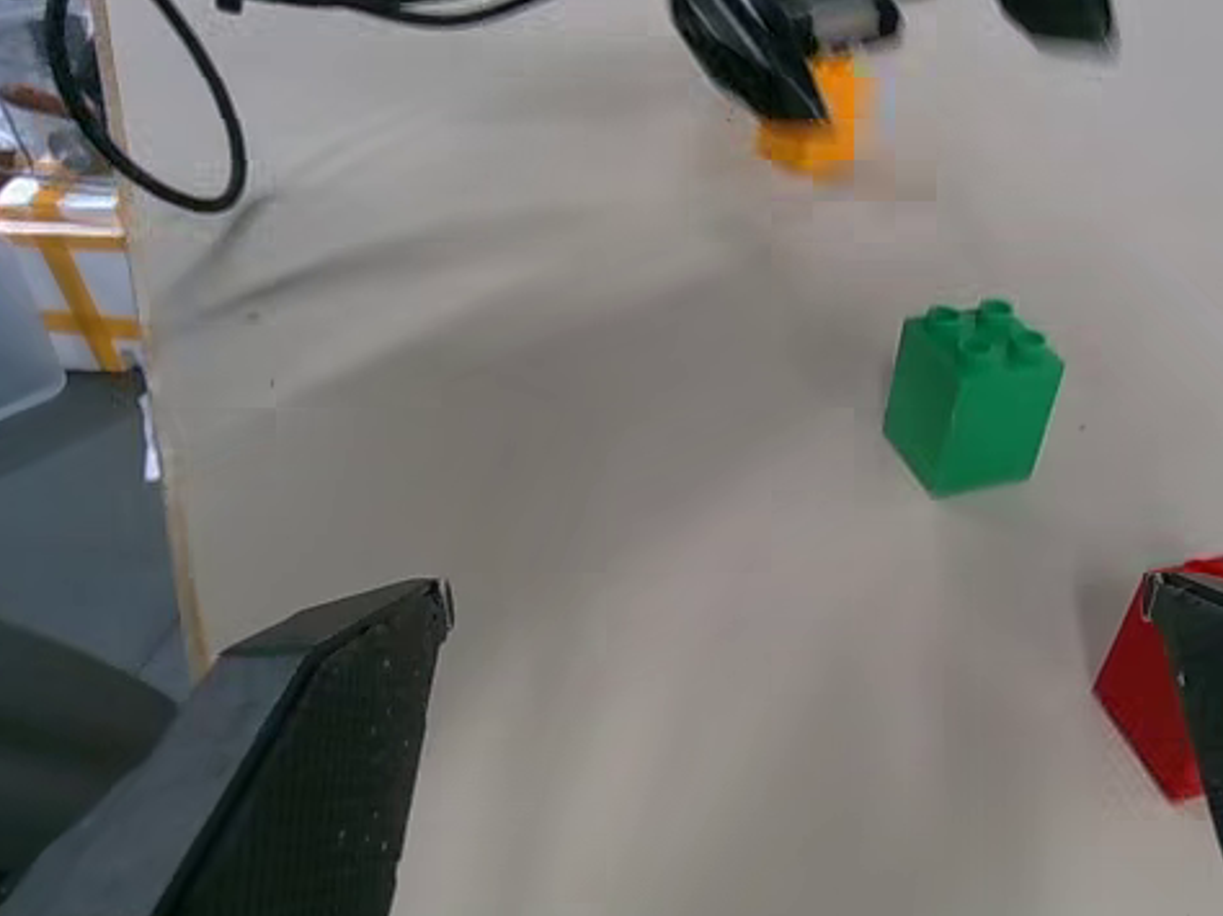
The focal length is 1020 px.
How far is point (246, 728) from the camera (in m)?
0.067
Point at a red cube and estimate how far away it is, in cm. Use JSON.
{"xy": [1136, 687], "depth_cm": 21.0}
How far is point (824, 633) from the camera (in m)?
0.232
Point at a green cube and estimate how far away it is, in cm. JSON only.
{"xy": [974, 378], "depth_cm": 25.0}
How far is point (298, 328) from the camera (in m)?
0.315
